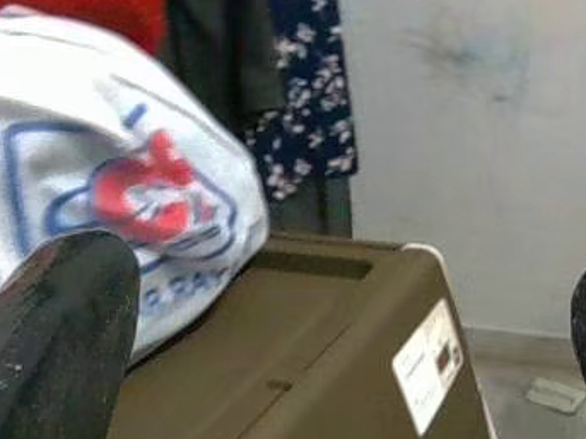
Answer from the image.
**Question:** How far back from the lens is the spot at pixel [371, 325]? Round it. Reply in plain English.
**Answer:** I'd estimate 0.39 metres.

**Question:** Now find how far the spot at pixel [163, 139] is from the spot at pixel [316, 120]. Round it. Reply in plain English.
**Answer:** About 0.85 metres, straight-line.

**Question:** For this image, determine the depth of the spot at pixel [122, 123]. Round it. Reply in plain English.
**Answer:** The depth is 0.38 metres.

**Question:** What's the camera depth reading for the spot at pixel [28, 417]? Round it. Reply in plain English.
**Answer:** I'd say 0.06 metres.

**Question:** Judge whether the spot at pixel [163, 139] lies more than 0.66 metres away from the camera.
**Answer:** no

